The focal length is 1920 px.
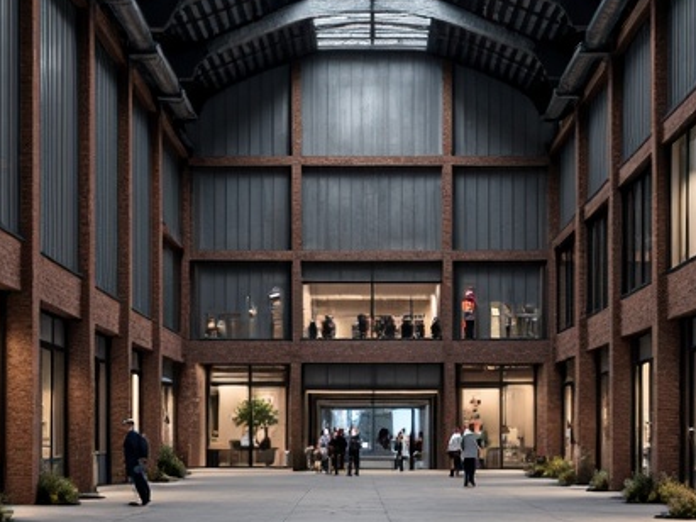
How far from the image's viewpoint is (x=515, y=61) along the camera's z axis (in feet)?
197

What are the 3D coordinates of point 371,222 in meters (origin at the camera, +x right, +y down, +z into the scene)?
(0.79, -1.28, 63.84)

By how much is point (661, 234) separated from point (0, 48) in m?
14.0

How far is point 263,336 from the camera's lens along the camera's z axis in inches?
2520

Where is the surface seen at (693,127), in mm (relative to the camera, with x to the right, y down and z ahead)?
(6576, -2531, 36345)

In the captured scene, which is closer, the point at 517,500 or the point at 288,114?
the point at 517,500

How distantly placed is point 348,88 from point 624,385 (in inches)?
830

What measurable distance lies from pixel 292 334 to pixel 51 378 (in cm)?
2352

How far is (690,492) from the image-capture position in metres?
32.4

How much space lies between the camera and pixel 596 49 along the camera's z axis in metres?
45.6

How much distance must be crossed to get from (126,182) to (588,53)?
473 inches

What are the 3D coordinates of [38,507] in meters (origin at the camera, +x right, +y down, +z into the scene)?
(-5.75, 4.55, 36.07)

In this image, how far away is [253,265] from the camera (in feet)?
210

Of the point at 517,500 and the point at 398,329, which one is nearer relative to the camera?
the point at 517,500

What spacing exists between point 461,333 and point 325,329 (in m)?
4.50

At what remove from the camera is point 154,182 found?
180ft

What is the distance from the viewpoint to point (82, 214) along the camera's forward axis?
41.8 meters

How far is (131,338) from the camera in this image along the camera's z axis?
49.5 meters

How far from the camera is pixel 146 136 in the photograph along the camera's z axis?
54.2 meters

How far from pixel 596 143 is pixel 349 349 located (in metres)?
15.0
